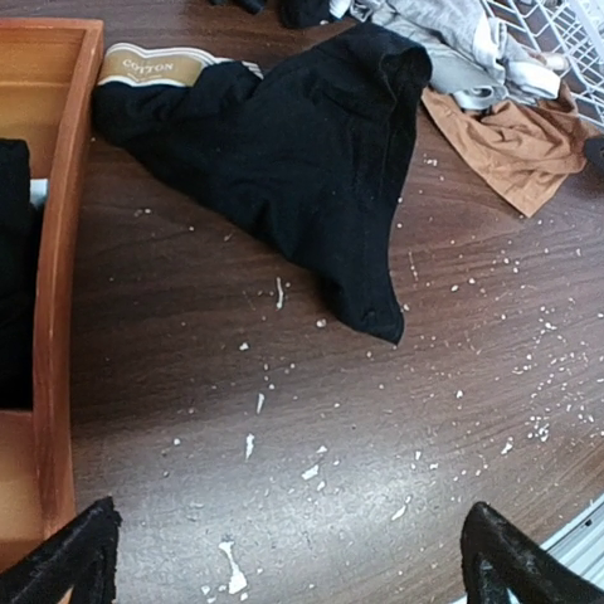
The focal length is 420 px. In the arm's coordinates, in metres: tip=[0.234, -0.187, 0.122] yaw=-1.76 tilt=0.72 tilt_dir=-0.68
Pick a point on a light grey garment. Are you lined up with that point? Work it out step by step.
Light grey garment: pixel (480, 63)
Going straight down, the gripper lands at: (205, 462)
Offset right in the image ~ 0.175 m
Offset up in the image ~ 0.265 m
Image right, in the arm's axes = (cos(yaw), sin(yaw)) = (cos(-1.76), sin(-1.76)) = (-0.188, -0.982)
Image up, in the arm's axes = (-sin(yaw), cos(yaw)) = (0.982, -0.188)
Move = offset right * image right + offset up * image up = 0.175 * (-0.188, -0.982) + 0.265 * (0.982, -0.188) = (0.227, -0.222) m
Goal = tip + move = (0.234, -0.187) + (0.227, -0.222) = (0.461, -0.409) m
Distance to move = sqrt(0.227**2 + (-0.222)**2) = 0.318 m
Lined up (within 0.02 m)? 0.318 >= 0.02, so no
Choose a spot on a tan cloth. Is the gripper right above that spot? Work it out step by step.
Tan cloth: pixel (524, 150)
Going straight down, the gripper lands at: (205, 462)
Offset right in the image ~ 0.219 m
Offset up in the image ~ 0.206 m
Image right, in the arm's axes = (cos(yaw), sin(yaw)) = (cos(-1.76), sin(-1.76)) = (-0.188, -0.982)
Image up, in the arm's axes = (-sin(yaw), cos(yaw)) = (0.982, -0.188)
Move = offset right * image right + offset up * image up = 0.219 * (-0.188, -0.982) + 0.206 * (0.982, -0.188) = (0.161, -0.254) m
Goal = tip + move = (0.234, -0.187) + (0.161, -0.254) = (0.395, -0.441) m
Distance to move = sqrt(0.161**2 + (-0.254)**2) = 0.301 m
Lined up (within 0.02 m)? 0.301 >= 0.02, so no
